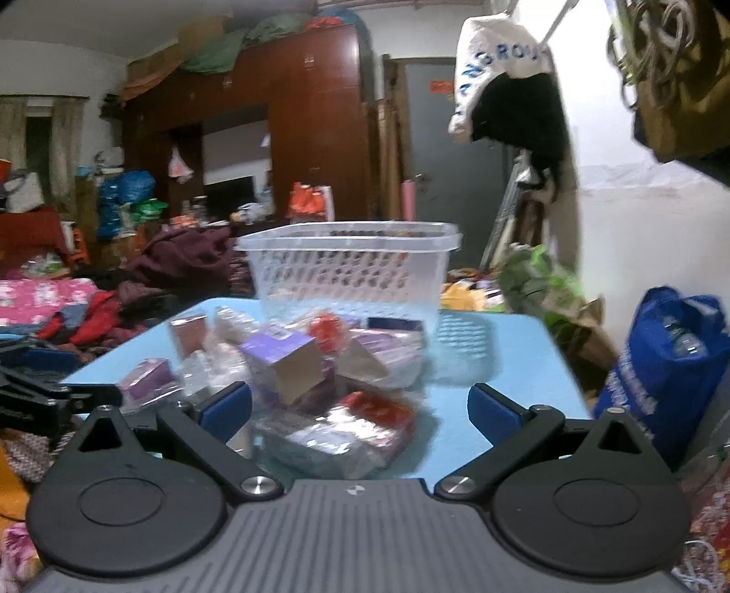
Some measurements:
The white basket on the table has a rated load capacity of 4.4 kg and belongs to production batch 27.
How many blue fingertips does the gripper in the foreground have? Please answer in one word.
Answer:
Two
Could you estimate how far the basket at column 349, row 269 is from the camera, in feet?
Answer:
1.3
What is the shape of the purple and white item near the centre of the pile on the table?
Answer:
Box-shaped, with flat sides
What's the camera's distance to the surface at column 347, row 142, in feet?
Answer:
7.6
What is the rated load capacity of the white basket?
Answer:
4.4 kg
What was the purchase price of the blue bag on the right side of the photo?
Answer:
The price of the blue bag cannot be determined from the photo.
